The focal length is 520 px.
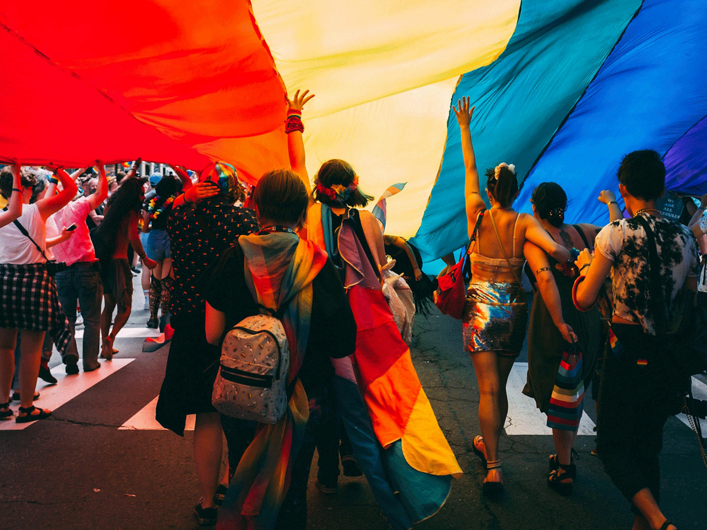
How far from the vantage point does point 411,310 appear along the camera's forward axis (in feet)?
11.7

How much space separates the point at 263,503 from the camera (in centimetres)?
214

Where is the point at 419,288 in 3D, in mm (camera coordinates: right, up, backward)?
(574, -205, -4522)

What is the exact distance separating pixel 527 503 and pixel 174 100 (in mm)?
3336

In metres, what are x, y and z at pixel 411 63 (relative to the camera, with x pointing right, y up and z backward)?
(0.37, 1.28, -3.30)

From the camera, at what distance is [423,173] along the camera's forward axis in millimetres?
4291

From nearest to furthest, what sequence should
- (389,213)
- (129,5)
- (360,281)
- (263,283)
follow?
1. (263,283)
2. (129,5)
3. (360,281)
4. (389,213)

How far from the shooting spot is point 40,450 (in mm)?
3933

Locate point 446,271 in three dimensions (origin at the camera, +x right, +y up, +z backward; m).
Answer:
(0.68, -0.05, -3.76)

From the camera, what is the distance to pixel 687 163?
173 inches

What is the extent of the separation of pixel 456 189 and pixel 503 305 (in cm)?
153

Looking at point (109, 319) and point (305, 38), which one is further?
point (109, 319)

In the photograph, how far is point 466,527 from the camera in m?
2.92

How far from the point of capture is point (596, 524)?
291 cm

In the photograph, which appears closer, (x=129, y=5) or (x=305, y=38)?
(x=129, y=5)

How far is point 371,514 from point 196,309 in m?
1.57

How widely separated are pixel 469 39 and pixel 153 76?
1876 mm

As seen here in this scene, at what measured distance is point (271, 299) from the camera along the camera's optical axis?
2.10 metres

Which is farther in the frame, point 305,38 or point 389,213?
point 389,213

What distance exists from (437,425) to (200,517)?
1.45m

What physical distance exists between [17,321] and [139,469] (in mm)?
1628

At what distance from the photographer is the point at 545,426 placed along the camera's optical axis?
4.36 m

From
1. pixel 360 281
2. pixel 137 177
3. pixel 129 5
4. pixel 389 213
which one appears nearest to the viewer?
pixel 129 5
